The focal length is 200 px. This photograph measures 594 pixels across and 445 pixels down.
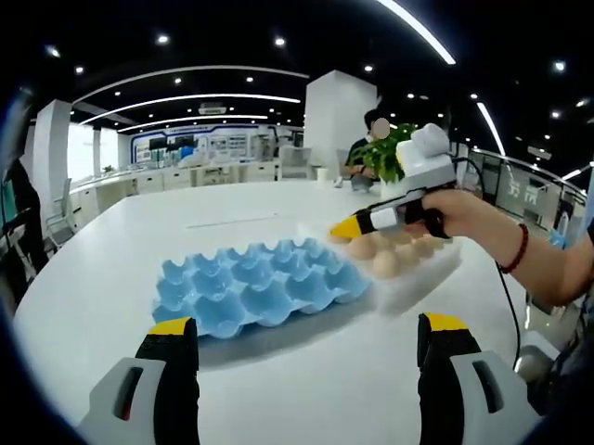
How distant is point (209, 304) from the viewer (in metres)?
0.169

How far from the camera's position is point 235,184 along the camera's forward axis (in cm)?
100.4

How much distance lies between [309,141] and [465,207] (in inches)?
156.12

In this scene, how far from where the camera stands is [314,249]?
299mm

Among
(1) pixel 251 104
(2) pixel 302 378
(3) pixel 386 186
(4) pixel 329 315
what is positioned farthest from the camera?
(1) pixel 251 104

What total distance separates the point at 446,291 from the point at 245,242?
371 millimetres

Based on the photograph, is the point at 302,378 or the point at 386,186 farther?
the point at 386,186

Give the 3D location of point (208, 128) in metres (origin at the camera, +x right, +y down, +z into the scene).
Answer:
(-3.082, -3.185, 5.239)

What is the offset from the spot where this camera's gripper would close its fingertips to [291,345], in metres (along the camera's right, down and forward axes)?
(-0.009, 0.064, 0.042)

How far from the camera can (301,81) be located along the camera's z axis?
3658 millimetres

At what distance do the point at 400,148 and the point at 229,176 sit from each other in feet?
10.500

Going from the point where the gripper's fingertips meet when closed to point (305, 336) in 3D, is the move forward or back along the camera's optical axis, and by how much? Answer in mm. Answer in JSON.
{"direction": "forward", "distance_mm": 53}

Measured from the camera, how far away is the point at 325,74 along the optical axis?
10.108 ft

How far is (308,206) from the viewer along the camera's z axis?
64.4cm

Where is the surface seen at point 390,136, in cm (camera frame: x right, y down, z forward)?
(34.5, -36.2, 67.7)

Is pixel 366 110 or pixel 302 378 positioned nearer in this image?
pixel 302 378

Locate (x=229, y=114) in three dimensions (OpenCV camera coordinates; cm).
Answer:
(-242.3, -367.6, 534.4)

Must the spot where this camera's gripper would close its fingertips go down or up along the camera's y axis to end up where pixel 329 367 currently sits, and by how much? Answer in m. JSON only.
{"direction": "down", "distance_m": 0.075}

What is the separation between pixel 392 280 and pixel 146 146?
6.568 metres

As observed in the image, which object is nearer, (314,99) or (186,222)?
(186,222)

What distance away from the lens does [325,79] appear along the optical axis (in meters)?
2.981

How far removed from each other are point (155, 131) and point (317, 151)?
215.88 inches

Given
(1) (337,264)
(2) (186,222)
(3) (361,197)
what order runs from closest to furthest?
(1) (337,264) < (2) (186,222) < (3) (361,197)

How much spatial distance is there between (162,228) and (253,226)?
0.795 feet

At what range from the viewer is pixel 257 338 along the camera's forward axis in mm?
170

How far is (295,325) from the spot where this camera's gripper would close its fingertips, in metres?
0.086

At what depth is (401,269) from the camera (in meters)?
0.243
